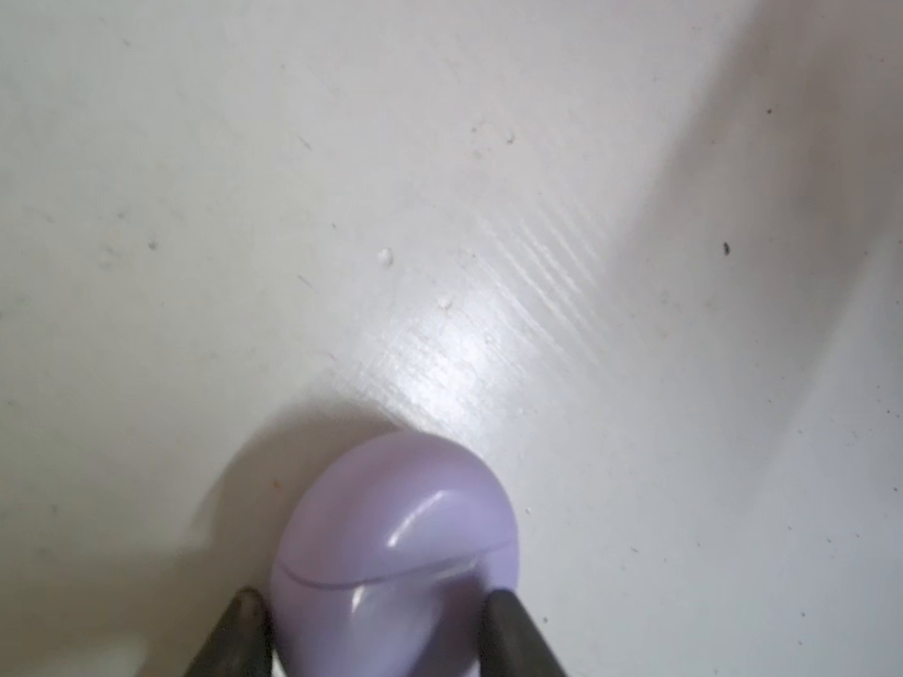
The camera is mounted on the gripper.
**Question:** To line the hand up with the lavender charging case located at [397, 548], how far left or right, and how far up or down? A rough figure will do.
**Answer:** Right: 0 cm; up: 2 cm.

